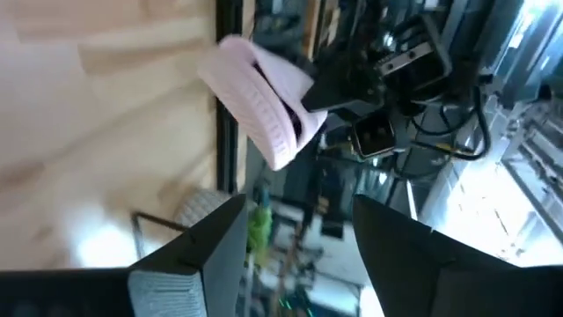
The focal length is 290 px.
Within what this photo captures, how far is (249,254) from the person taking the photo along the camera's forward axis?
52.2cm

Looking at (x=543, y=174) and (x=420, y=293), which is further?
(x=543, y=174)

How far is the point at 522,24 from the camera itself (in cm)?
308.3

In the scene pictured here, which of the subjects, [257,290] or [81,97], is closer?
[81,97]

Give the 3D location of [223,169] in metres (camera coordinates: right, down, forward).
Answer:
(-0.132, 0.029, 0.669)

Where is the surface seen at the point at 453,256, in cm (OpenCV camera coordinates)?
(3.8, 2.2, 6.2)

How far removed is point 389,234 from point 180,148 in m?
0.451

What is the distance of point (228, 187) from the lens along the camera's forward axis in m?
0.713

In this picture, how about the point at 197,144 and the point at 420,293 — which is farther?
the point at 197,144

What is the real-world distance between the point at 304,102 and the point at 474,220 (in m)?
4.215

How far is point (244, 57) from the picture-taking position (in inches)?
8.74

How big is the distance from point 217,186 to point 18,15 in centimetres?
50.1

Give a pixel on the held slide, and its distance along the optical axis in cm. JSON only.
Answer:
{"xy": [256, 97], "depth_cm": 21.5}

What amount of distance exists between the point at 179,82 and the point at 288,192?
4341mm

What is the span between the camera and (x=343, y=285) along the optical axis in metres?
4.329

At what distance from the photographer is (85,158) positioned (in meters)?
0.303

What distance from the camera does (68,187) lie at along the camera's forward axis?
0.291 metres

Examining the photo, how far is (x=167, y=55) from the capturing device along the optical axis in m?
0.392
